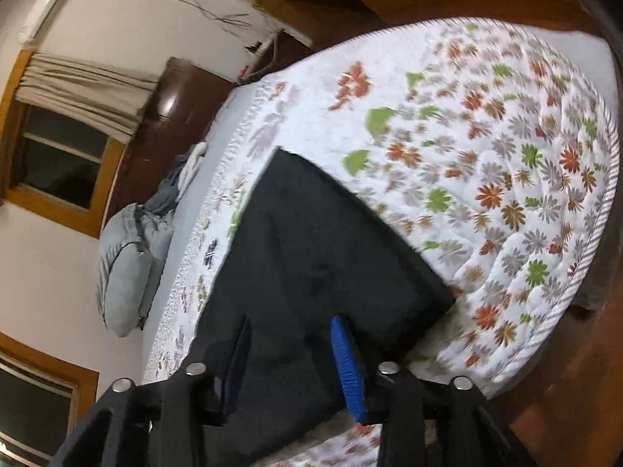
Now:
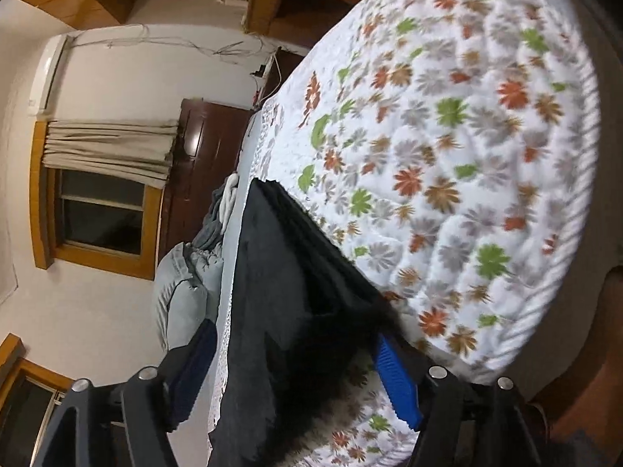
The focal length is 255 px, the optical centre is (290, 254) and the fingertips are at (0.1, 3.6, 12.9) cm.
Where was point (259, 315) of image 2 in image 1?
[297, 293]
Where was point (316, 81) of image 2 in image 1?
[360, 72]
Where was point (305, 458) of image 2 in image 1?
[311, 449]
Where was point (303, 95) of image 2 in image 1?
[335, 80]
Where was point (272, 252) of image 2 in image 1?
[330, 228]
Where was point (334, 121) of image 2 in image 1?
[406, 117]
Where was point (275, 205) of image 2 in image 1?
[326, 180]
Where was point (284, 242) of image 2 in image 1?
[360, 220]
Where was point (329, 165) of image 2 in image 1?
[396, 156]
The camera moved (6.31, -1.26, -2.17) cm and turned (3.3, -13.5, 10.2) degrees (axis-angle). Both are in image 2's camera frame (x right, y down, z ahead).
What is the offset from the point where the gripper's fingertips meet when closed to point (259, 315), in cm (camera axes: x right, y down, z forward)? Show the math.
In image 1: (297, 293)
Lens distortion: small
Without the rotation = (297, 293) rotated by (-3.3, 13.5, -10.2) degrees = (367, 302)
Shift in x = 367 − 259 = 108 px
Pixels from centre = 367 − 290 = 77 px
Depth = (focal length × move right − pixels from centre × move ahead) / shift = (255 × 6.31 − 77 × (-2.17)) / 108 = (1609.05 − (-167.09)) / 108 = 1776.14 / 108 = 16.4 cm
Right of the camera ≈ -2.1 cm
Down from the camera ≈ 4.1 cm
Offset = (right, down, depth) − fingertips = (-2.1, 4.1, 16.4) − (0.1, 3.6, 12.9) = (-2.2, 0.5, 3.5) cm
Would the fingertips close on that exact spot? no
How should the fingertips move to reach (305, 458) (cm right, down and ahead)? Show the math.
In image 1: (311, 449)
Lens distortion: too large to triangulate
Estimated depth ≈ 15.4 cm
Right of the camera ≈ 1.2 cm
Down from the camera ≈ 16.1 cm
Offset = (right, down, depth) − fingertips = (1.2, 16.1, 15.4) − (0.1, 3.6, 12.9) = (1.1, 12.5, 2.5) cm
Would the fingertips close on that exact spot? no
